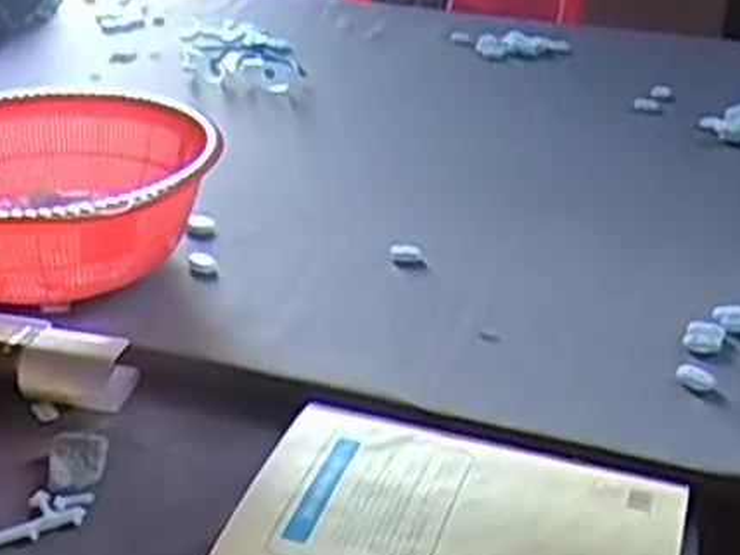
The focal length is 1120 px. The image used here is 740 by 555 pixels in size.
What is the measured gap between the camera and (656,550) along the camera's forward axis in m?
0.521

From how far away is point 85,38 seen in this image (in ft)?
4.633

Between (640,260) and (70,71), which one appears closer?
(640,260)

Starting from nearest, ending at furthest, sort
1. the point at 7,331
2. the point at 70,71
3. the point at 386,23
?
the point at 7,331 < the point at 70,71 < the point at 386,23

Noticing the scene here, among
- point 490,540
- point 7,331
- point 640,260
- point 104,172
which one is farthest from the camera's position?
point 640,260

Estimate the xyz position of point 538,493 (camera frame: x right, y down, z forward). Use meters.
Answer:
(0.084, 0.108, 0.557)

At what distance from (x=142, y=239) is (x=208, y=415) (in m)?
0.139

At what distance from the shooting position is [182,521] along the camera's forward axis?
1.840 feet

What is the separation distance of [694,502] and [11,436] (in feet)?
1.220

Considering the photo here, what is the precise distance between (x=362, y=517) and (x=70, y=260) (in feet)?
0.884

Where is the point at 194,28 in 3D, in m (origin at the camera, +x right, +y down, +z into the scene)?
(-0.222, -0.315, 1.411)

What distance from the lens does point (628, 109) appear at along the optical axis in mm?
1174

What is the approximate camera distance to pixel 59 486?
1.901ft

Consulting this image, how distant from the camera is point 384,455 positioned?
59.1 cm

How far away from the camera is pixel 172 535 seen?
55.2 centimetres

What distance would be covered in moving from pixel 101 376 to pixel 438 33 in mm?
879

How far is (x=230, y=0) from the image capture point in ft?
4.963

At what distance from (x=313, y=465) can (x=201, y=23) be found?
3.194 ft

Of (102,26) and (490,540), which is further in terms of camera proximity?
(102,26)

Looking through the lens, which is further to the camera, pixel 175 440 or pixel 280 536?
pixel 175 440

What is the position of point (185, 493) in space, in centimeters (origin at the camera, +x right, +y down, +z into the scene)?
(-9.7, 11.4, 58.2)

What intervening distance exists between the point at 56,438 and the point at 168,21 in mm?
953

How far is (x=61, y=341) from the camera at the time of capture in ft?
2.144
